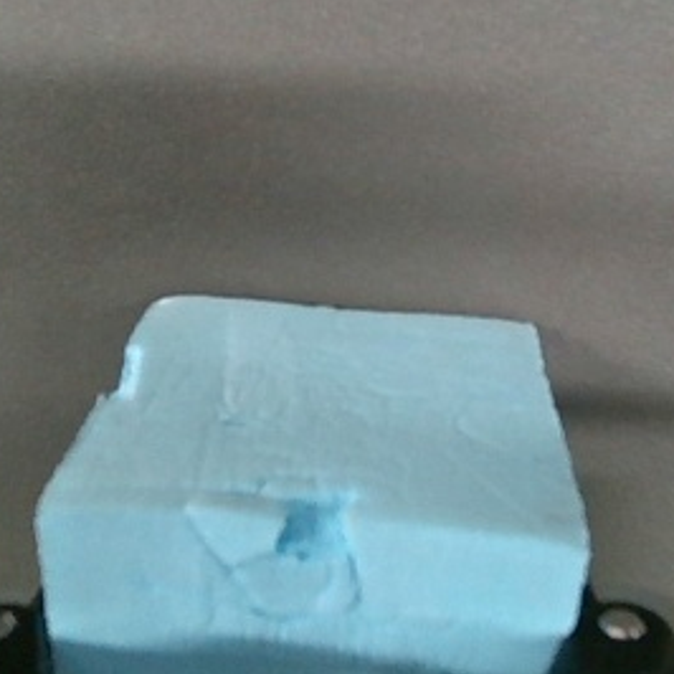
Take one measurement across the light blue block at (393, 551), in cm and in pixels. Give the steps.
True size: about 5.8 cm
Endpoints: (41, 551), (586, 551)
Apparent size = 586 - 41 = 545 px
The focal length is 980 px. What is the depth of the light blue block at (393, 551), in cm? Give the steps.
Distance = focal length * true size / apparent size = 980 * 5.8 / 545 = 10.4 cm
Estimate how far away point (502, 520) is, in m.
0.10
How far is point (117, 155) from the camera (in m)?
0.15
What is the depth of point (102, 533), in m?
0.10
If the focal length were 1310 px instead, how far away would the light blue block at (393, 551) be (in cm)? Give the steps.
Distance = focal length * true size / apparent size = 1310 * 5.8 / 545 = 13.9 cm
